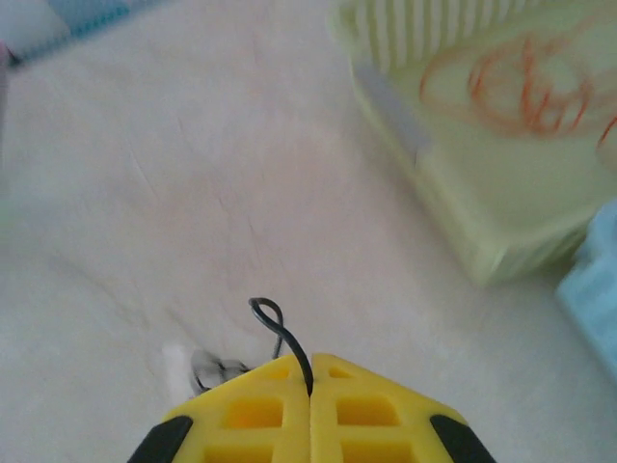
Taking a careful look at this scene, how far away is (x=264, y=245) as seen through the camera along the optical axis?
0.921ft

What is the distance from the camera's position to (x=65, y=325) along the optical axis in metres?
0.290

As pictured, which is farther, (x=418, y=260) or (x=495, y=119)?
(x=495, y=119)

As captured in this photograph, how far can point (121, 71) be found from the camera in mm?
433

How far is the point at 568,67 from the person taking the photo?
285mm

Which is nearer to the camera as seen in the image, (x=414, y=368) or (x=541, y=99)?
(x=414, y=368)

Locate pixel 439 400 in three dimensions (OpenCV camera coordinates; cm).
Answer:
(7.5, 9.3, 20.8)

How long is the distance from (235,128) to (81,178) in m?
0.160

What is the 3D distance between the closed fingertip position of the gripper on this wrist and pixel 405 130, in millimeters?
144

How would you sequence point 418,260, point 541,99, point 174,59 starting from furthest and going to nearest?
point 174,59 → point 541,99 → point 418,260

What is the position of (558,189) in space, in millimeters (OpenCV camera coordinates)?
(165, -28, 244)

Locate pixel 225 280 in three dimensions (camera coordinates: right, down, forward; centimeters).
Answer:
(-5.7, 3.4, 27.5)

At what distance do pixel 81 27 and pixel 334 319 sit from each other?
0.567m

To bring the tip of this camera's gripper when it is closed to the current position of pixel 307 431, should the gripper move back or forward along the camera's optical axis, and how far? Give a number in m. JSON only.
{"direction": "back", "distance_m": 0.034}

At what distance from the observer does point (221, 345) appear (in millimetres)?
253

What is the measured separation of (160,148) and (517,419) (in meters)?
0.345

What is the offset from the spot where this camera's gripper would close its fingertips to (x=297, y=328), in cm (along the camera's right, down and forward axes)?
(-0.6, 2.7, 15.3)

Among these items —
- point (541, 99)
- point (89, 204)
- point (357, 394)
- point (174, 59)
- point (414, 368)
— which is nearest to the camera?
point (357, 394)

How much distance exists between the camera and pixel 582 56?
0.286 meters

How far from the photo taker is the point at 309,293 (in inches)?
10.05

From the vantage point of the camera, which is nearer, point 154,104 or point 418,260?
point 418,260

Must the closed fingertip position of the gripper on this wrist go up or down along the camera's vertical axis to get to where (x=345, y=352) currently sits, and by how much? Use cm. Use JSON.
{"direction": "down", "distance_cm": 3.8}

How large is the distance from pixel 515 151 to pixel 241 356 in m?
0.234

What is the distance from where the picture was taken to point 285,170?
1.015 ft

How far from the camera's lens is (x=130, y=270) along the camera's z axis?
0.299 m

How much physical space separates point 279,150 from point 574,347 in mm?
243

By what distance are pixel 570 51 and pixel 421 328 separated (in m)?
0.248
